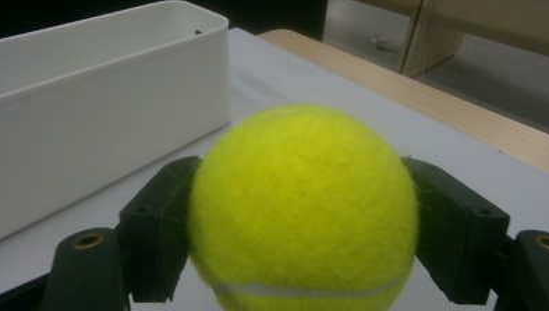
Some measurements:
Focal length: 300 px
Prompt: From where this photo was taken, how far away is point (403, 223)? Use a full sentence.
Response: From the viewpoint of this photo, point (403, 223) is 6.6 centimeters away.

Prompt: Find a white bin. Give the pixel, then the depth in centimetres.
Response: (102, 101), 19.7 centimeters

